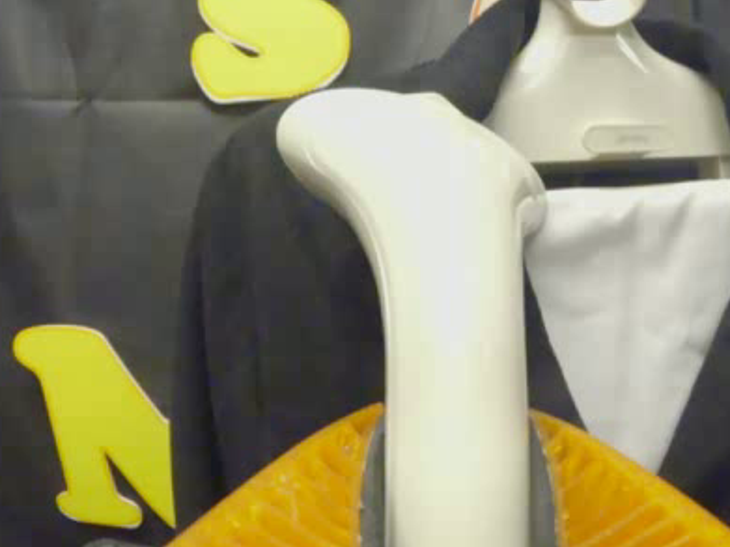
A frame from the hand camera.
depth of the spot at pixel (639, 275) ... 246 millimeters
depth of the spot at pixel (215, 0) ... 652 millimeters
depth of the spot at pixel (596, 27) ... 283 millimeters
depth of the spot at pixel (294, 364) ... 267 millimeters
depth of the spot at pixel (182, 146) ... 655 millimeters
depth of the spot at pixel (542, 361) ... 233 millimeters
